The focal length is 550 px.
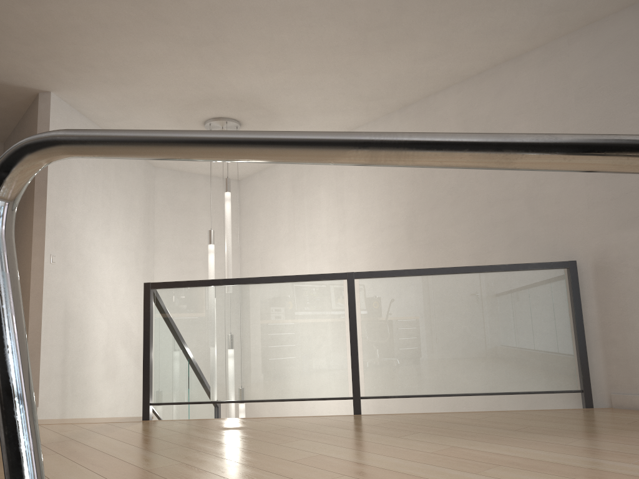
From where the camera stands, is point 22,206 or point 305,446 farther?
point 22,206

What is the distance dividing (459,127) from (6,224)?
4.89 m

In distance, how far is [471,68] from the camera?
463 centimetres

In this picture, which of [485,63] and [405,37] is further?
[485,63]

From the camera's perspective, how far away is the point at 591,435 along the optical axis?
285 centimetres

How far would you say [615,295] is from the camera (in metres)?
3.74

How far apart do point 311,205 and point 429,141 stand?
6186mm

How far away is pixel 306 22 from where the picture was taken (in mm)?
3827

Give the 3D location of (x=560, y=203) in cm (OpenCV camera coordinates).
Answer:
(178, -27, 409)

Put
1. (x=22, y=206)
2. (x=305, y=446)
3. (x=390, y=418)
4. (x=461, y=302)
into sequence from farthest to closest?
1. (x=22, y=206)
2. (x=461, y=302)
3. (x=390, y=418)
4. (x=305, y=446)

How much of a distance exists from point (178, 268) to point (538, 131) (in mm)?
4526

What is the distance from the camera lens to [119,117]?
5342 mm

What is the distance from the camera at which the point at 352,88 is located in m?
4.92

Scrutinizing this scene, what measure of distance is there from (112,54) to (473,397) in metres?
3.92

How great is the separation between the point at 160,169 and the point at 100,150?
7.05 metres

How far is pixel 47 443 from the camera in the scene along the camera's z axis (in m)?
3.28

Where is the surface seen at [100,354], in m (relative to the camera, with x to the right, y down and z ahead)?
(-2.10, 1.10, 5.30)

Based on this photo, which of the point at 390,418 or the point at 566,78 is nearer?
the point at 390,418

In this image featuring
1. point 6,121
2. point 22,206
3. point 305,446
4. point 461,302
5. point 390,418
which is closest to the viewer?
point 305,446

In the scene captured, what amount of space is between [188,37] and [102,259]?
253 centimetres

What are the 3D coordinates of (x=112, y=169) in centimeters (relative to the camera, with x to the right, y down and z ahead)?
(-216, -73, 577)

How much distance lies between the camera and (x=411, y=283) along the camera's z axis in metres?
3.99

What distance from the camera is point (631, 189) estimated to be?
3.71 meters
